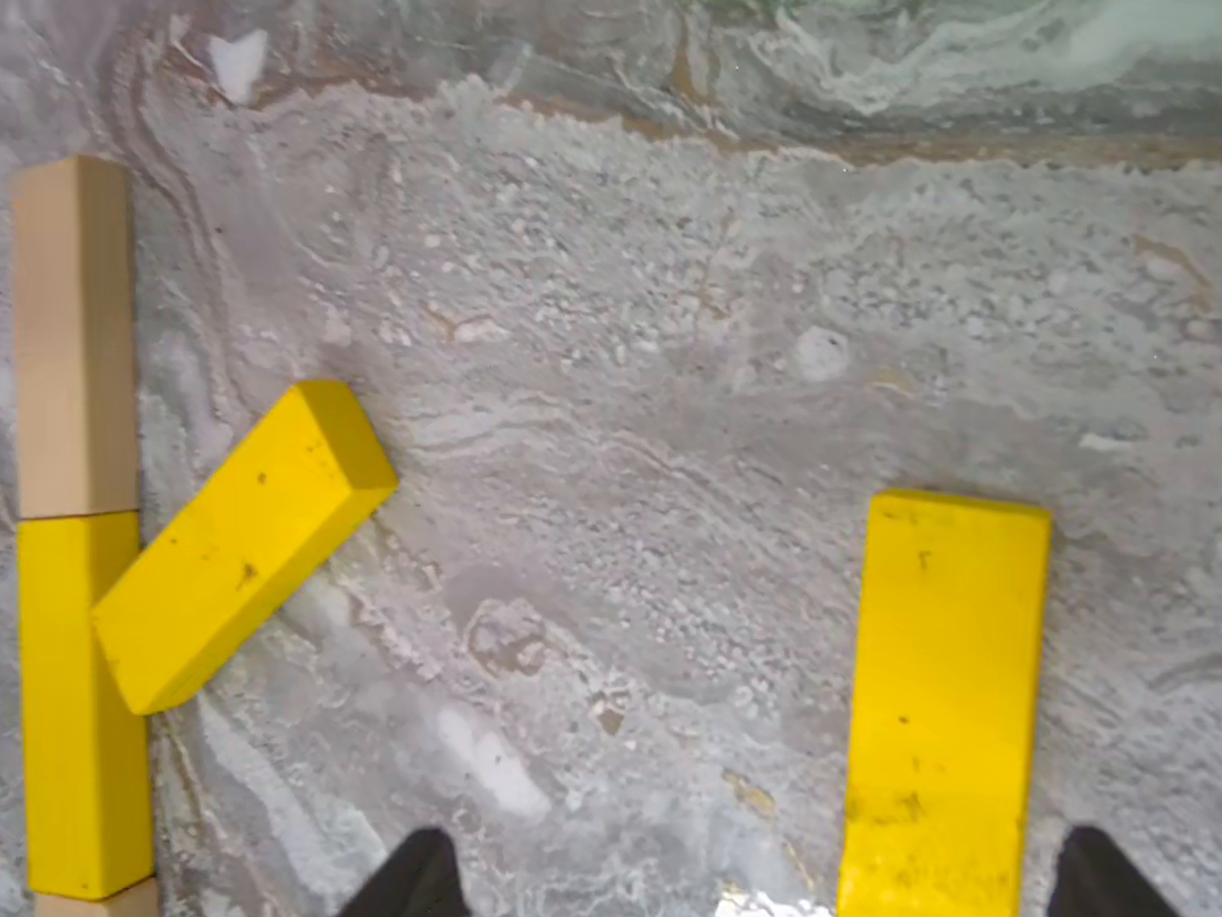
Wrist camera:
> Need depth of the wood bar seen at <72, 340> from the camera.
About 24 centimetres.
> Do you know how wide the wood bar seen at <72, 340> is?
About 3 centimetres.
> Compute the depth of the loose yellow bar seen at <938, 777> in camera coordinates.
About 15 centimetres.
